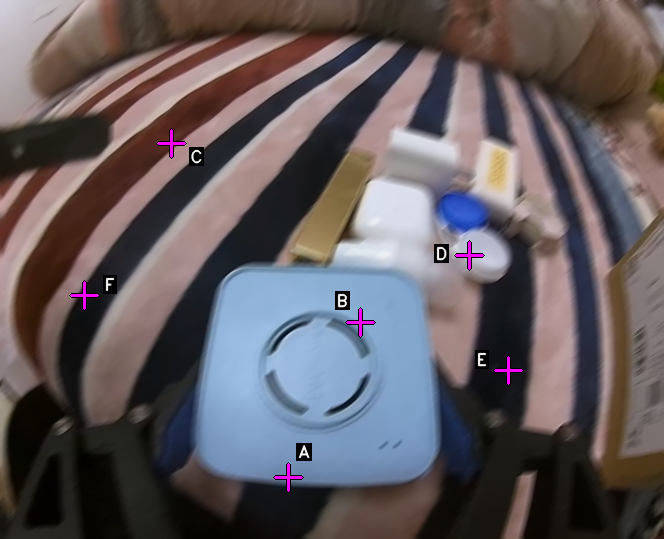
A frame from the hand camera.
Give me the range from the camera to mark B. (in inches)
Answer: 3.8 in
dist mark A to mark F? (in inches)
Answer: 6.1 in
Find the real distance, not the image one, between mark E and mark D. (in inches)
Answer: 2.4 in
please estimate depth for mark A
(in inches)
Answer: 2.7 in
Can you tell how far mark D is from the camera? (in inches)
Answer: 5.5 in
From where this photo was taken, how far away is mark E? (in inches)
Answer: 4.5 in
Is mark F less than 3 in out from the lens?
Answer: no
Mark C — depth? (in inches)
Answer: 8.2 in
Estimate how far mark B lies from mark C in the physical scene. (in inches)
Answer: 8.7 in
